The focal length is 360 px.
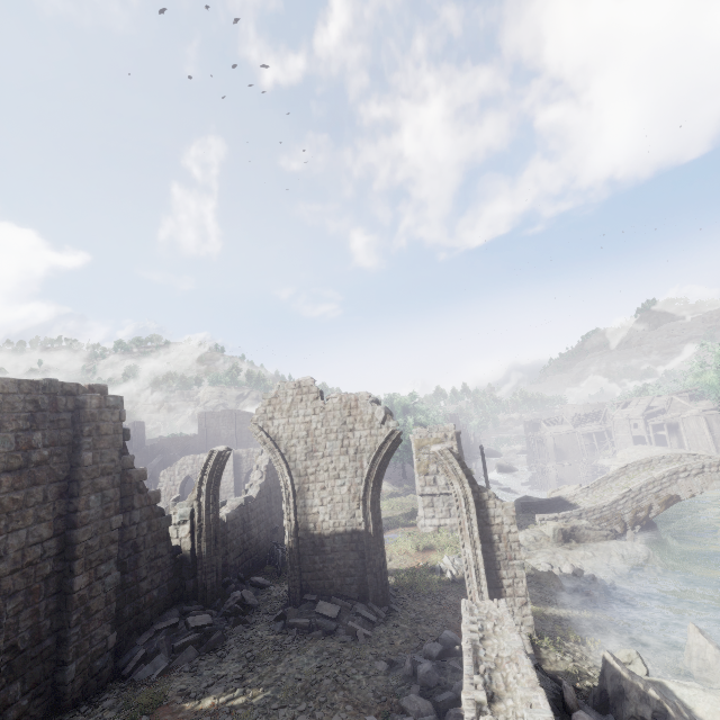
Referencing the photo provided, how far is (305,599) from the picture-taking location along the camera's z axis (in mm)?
11633

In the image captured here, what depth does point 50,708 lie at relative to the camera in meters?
7.88

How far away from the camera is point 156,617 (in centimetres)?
1104

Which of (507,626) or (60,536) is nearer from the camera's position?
(507,626)

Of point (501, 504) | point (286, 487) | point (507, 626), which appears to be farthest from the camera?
point (286, 487)

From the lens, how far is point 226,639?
34.5 ft

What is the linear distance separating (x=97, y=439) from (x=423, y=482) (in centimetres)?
1722

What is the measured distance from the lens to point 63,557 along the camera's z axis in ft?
28.1

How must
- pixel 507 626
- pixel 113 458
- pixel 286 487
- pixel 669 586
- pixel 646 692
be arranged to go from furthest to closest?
pixel 669 586 → pixel 286 487 → pixel 113 458 → pixel 646 692 → pixel 507 626

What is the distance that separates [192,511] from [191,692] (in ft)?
18.6

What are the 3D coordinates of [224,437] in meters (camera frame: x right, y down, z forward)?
(-21.48, 12.21, 57.03)

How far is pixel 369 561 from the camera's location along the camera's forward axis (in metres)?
11.6

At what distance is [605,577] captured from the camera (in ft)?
54.0

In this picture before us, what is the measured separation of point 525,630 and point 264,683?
7579 millimetres

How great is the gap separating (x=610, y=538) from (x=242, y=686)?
2032 centimetres

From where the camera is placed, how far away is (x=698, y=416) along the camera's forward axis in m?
46.8

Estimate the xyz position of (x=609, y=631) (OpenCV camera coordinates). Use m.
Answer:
(8.28, 9.03, 11.96)

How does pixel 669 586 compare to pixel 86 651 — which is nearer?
pixel 86 651

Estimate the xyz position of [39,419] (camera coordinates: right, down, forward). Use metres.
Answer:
(-7.47, 1.38, 8.41)

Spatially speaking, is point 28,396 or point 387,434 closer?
point 28,396

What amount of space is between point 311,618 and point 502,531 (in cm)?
640

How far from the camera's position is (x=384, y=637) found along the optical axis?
10.1 m

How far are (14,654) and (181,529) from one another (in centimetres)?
546
